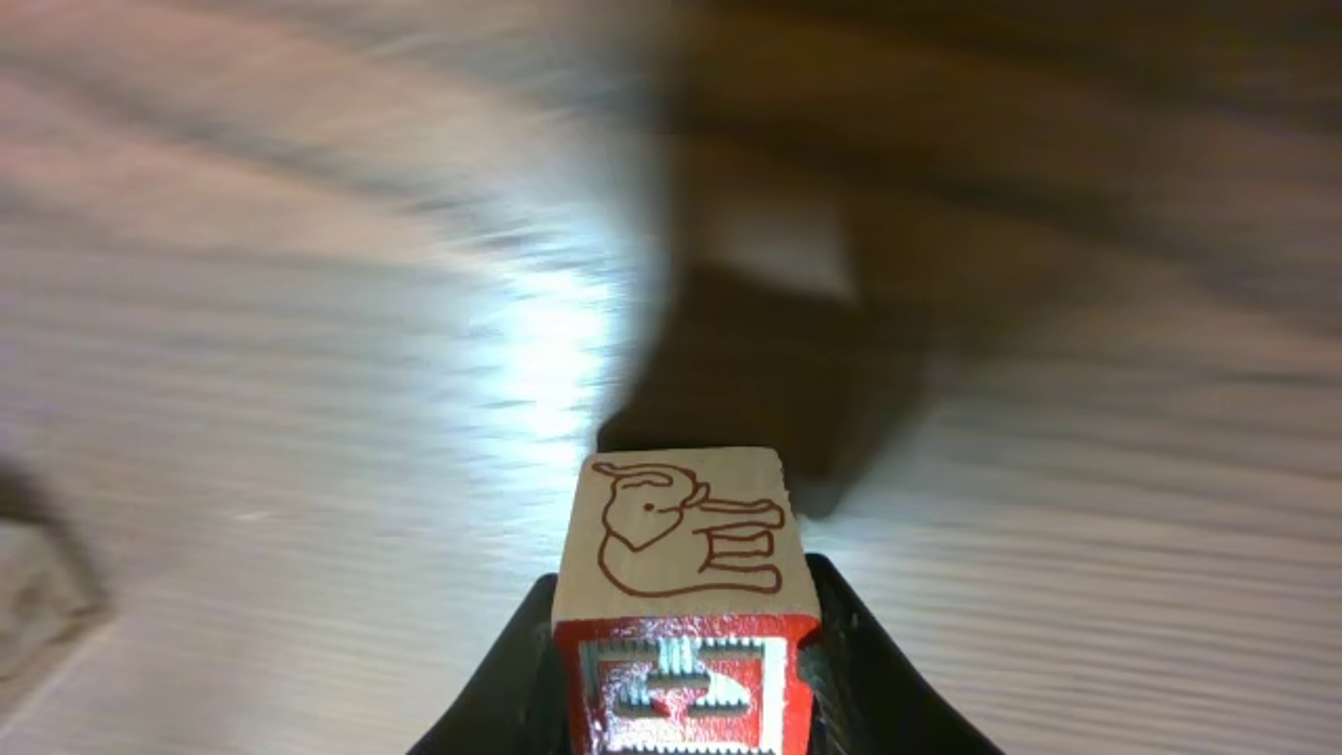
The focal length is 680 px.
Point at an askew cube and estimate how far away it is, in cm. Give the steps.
Position in the image: (686, 609)
Edges: (556, 601), (816, 601)
Apparent size = 816 − 556 = 260 px
Real size ≈ 3.0 cm
Distance = focal length × real size ÷ apparent size = 680 × 3.0 ÷ 260 = 7.8 cm
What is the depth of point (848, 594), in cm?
8.0
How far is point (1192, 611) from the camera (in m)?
0.104
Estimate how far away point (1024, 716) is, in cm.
12.2
